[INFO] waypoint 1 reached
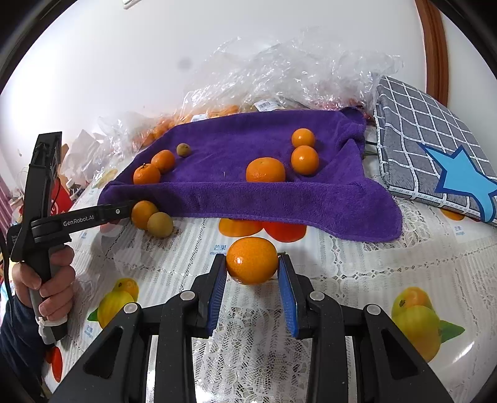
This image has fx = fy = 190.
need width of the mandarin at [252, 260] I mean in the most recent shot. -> 31 mm
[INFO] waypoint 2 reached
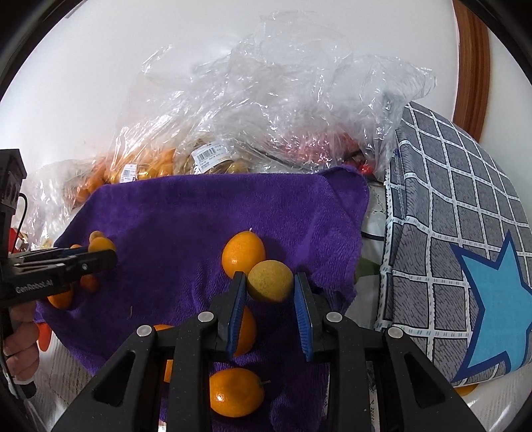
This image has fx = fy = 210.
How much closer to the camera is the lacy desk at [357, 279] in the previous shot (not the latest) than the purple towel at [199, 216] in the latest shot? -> 88 mm
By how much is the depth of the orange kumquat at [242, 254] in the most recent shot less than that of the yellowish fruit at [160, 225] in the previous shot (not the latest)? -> 43 mm
